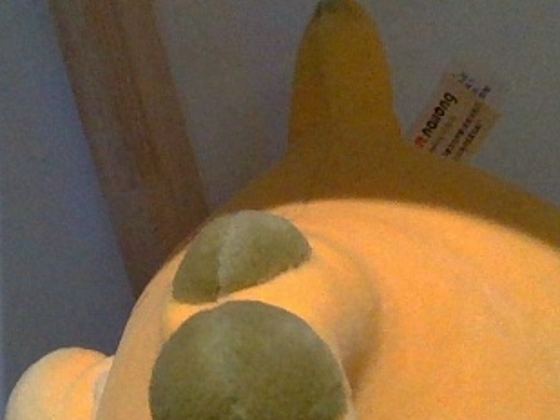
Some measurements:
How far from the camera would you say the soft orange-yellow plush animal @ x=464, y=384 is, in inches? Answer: About 4.6 in
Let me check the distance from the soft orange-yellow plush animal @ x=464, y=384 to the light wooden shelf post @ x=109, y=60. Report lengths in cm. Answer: About 21.4 cm
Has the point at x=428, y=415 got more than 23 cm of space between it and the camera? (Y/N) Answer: N
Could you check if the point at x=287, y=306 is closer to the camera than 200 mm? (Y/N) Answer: Y
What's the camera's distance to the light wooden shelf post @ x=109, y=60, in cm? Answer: About 28.7 cm
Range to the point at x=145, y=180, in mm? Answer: About 295 mm
